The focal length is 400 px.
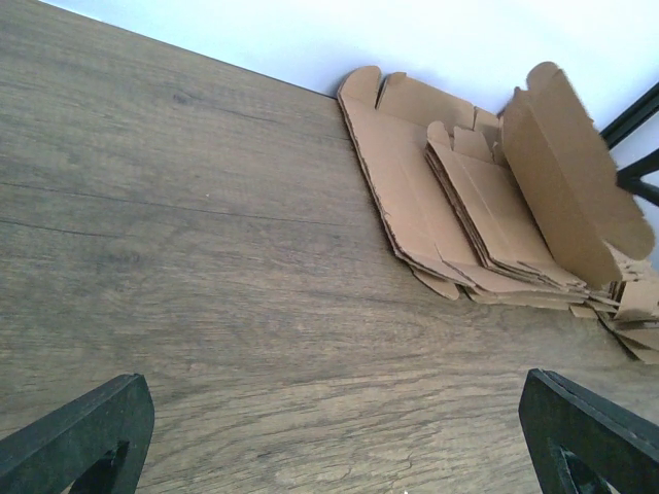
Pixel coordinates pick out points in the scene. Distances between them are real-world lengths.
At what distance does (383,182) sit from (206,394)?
0.286 metres

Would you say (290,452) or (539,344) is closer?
(290,452)

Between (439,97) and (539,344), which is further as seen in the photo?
(439,97)

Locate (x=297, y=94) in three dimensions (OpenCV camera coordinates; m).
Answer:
(-0.044, -0.187, 0.480)

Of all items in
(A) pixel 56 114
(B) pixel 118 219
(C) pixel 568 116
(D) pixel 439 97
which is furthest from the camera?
(D) pixel 439 97

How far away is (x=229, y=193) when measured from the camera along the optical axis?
324 mm

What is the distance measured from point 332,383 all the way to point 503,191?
37.5 centimetres

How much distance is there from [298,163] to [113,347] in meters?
0.242

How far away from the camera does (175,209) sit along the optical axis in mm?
290

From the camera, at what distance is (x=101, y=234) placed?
250 mm

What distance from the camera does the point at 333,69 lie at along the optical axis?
0.524 metres

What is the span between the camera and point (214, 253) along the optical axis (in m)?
0.283

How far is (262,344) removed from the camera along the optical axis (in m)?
0.257

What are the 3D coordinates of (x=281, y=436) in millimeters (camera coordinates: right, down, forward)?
(-29, 105, 227)

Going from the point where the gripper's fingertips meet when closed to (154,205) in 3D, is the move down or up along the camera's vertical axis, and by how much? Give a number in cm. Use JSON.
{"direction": "up", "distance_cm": 6.7}

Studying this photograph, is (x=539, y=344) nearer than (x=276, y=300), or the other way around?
(x=276, y=300)

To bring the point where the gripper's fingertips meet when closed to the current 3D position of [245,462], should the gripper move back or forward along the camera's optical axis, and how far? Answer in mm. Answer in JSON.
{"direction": "forward", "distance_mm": 115}

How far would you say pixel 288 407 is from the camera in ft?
0.786

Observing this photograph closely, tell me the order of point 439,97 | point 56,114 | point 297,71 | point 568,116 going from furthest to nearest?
point 439,97
point 297,71
point 568,116
point 56,114

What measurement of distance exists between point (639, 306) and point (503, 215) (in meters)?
0.204

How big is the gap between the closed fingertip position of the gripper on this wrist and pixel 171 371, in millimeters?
157

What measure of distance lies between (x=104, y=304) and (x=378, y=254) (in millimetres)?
222

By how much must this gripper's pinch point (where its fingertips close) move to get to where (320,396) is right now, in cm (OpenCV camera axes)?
(-0.9, 5.7, 15.9)

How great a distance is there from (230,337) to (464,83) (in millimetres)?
527

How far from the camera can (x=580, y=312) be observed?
47.7 centimetres

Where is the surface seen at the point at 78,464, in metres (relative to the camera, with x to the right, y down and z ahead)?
(-0.045, 0.037, 0.070)

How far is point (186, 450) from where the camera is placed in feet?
0.659
